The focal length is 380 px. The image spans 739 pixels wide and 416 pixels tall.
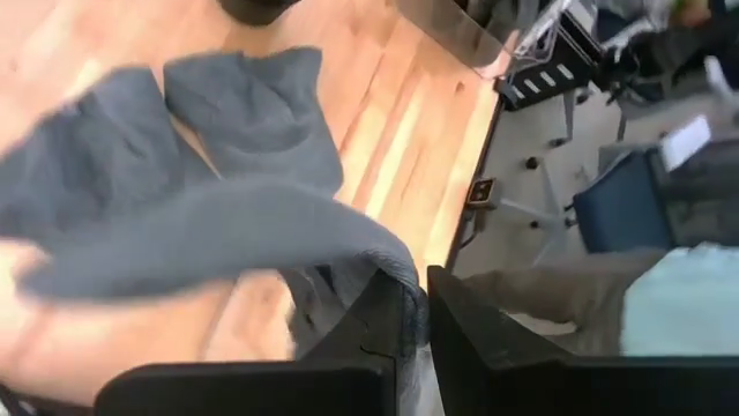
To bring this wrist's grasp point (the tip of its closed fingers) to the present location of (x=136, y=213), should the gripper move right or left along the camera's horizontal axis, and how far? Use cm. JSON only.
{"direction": "left", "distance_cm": 22.5}

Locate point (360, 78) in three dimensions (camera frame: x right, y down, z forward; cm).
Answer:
(-1.7, -19.0, 53.2)

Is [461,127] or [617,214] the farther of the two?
[617,214]

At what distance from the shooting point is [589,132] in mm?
2337

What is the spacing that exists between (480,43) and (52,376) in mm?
657

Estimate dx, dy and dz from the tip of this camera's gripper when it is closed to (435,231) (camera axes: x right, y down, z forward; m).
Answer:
(0.087, 0.011, 0.468)

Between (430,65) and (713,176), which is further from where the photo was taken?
(713,176)

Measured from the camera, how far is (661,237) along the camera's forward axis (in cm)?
151.3

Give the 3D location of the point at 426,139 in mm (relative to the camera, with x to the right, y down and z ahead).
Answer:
(84, -113, 583)

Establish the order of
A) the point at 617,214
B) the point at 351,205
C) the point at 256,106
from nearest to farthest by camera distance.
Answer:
1. the point at 256,106
2. the point at 351,205
3. the point at 617,214

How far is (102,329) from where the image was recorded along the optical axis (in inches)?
14.04

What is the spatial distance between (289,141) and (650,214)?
161.0cm

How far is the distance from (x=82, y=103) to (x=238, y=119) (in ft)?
0.459

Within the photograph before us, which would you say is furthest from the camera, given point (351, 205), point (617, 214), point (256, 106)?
point (617, 214)

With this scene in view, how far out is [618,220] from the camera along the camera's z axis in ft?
4.479

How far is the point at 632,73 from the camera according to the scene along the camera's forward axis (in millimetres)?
786

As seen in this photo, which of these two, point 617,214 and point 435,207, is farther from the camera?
point 617,214

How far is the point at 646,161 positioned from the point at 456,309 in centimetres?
180.1

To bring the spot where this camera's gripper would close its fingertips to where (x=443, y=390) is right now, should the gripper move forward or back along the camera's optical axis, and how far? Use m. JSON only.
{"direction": "back", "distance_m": 0.029}

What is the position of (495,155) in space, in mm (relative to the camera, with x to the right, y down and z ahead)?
(630, -288, 1908)

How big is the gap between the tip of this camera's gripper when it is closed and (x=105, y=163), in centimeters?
34.9

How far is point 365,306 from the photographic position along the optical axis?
0.254 ft

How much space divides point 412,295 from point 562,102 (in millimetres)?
2509

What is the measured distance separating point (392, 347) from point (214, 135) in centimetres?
39.7

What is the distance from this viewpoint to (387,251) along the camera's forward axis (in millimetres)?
99

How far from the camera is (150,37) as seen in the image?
0.402 metres

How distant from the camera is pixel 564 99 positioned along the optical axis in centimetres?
220.9
